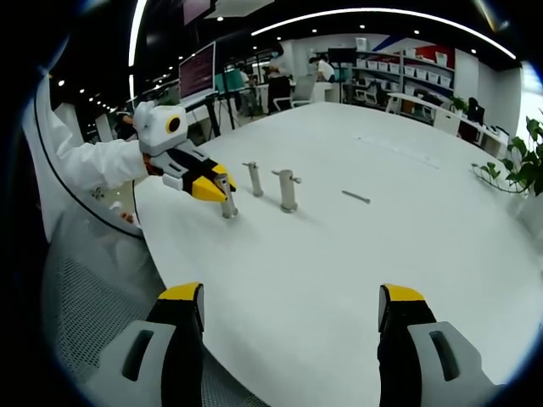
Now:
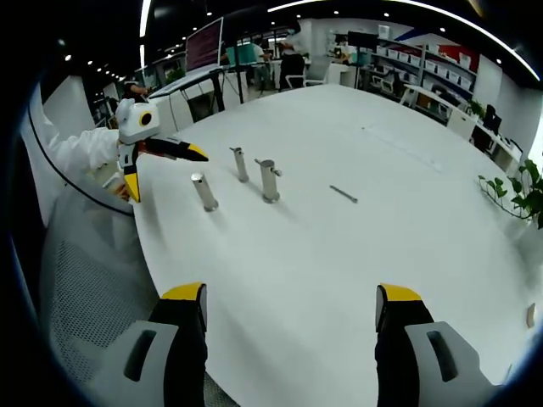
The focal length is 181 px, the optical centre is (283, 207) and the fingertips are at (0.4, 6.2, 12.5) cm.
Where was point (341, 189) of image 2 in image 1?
[353, 193]
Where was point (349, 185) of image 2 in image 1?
[359, 187]
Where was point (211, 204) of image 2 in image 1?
[231, 212]
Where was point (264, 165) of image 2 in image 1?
[282, 175]
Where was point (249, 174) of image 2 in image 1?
[263, 188]
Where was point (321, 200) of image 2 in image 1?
[336, 204]
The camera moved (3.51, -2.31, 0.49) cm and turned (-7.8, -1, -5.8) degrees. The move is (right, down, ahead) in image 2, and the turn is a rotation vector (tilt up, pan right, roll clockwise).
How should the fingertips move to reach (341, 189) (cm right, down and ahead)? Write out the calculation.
Same point in image 1: (353, 193)
Lens distortion: too large to triangulate
Depth by eye ≈ 28.6 cm
Right of the camera ≈ 9.5 cm
Down from the camera ≈ -3.0 cm
Offset = (right, down, depth) - fingertips = (9.5, -3.0, 28.6) - (0.4, 6.2, 12.5) = (9.1, -9.2, 16.1) cm
Would the fingertips close on that exact spot? no
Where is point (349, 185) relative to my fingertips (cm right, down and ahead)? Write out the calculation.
Same point in image 1: (359, 187)
Lens distortion: too large to triangulate
Depth by eye ≈ 29.3 cm
Right of the camera ≈ 11.3 cm
Down from the camera ≈ -3.9 cm
Offset = (right, down, depth) - fingertips = (11.3, -3.9, 29.3) - (0.4, 6.2, 12.5) = (10.9, -10.1, 16.8) cm
Would the fingertips close on that exact spot? no
